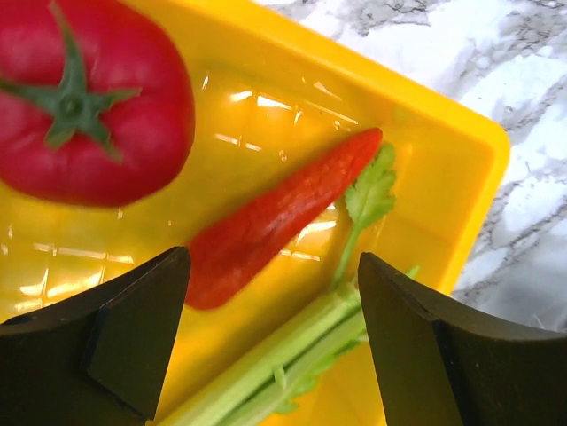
Question: depth of pixel (419,44)
Answer in inches. Return JSON.
Answer: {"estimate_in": 8.3}

Question: How far away does pixel (105,81) sit from the point where this was shot? Answer in inches. Return JSON.
Answer: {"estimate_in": 4.3}

Question: Along the viewing direction, how far away is pixel (26,246)? Answer in inches. Return JSON.
Answer: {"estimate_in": 6.8}

Question: Estimate the distance between the camera and pixel (15,198). Answer in inches. Return JSON.
Answer: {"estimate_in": 6.5}

Question: Quick one: how much further out is pixel (173,221) than pixel (164,311)? Answer in inches. Return JSON.
Answer: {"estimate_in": 2.9}

Question: is pixel (60,78) closer than 10 inches to the camera
Return JSON.
Answer: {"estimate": true}

